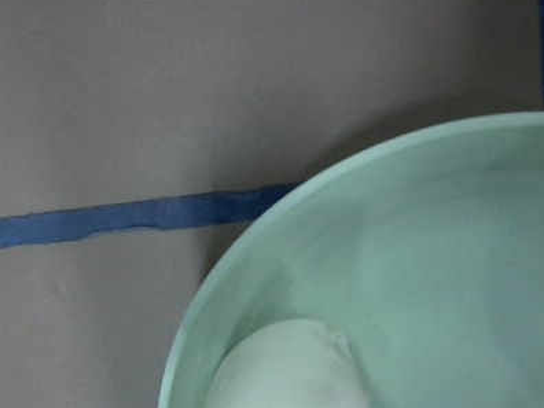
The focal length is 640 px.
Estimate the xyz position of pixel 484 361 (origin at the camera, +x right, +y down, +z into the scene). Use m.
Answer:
(0.064, 0.048, 0.190)

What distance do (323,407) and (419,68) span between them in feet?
0.326

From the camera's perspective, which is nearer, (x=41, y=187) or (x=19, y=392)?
(x=41, y=187)

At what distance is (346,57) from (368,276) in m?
0.063

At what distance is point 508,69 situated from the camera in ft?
0.564

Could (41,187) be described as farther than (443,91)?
Yes

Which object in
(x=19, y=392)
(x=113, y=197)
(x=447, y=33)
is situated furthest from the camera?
(x=19, y=392)

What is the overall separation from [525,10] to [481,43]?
0.014 meters

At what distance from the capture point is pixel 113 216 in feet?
0.644

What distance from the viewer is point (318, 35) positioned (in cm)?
17.5

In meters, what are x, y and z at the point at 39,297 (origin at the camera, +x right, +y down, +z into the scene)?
(-0.075, 0.030, 0.207)

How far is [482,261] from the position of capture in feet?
0.597

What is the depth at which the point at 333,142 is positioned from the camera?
0.599 ft

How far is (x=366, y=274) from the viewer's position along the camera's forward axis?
18.6cm

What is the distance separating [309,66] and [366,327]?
3.10 inches

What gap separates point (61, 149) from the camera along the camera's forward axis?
0.632ft

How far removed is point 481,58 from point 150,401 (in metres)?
0.149

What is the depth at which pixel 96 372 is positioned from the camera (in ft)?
0.695

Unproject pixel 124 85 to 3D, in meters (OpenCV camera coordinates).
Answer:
(-0.042, -0.034, 0.185)

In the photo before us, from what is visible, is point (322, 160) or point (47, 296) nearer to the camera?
point (322, 160)

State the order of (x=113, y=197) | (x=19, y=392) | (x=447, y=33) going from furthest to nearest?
1. (x=19, y=392)
2. (x=113, y=197)
3. (x=447, y=33)

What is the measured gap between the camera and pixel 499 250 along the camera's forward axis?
18.0 cm

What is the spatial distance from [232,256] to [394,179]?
4.7cm
